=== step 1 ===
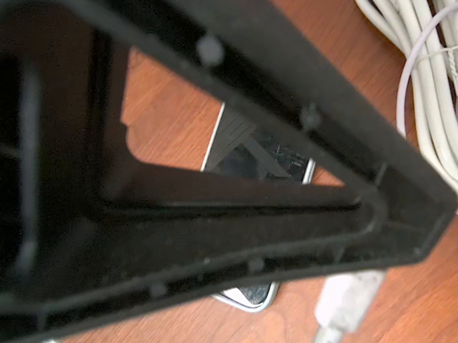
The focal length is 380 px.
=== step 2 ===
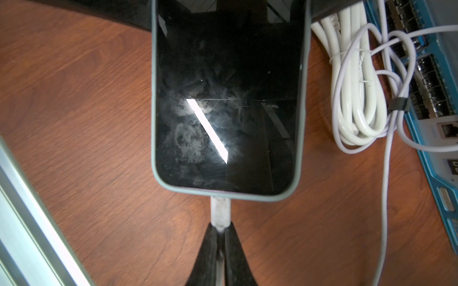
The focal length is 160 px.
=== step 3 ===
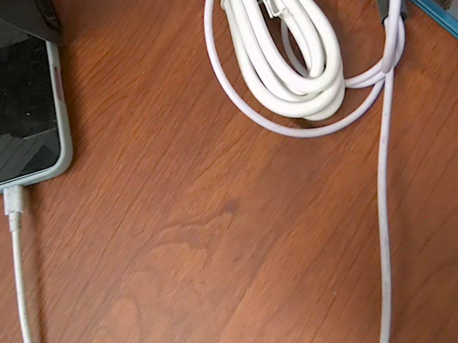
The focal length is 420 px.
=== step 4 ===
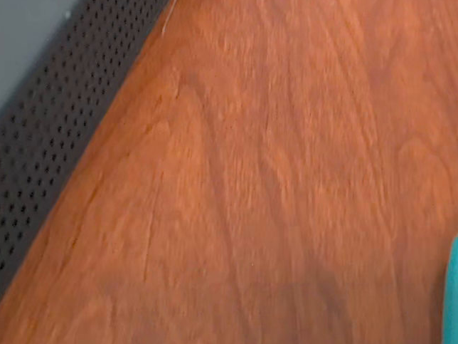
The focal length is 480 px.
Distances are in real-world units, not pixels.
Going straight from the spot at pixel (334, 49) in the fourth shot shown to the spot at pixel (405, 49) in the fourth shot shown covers 34mm.
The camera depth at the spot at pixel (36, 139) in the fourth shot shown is 194mm.
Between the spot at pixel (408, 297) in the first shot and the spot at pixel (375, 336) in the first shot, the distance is 30mm.
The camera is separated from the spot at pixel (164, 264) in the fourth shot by 183mm.
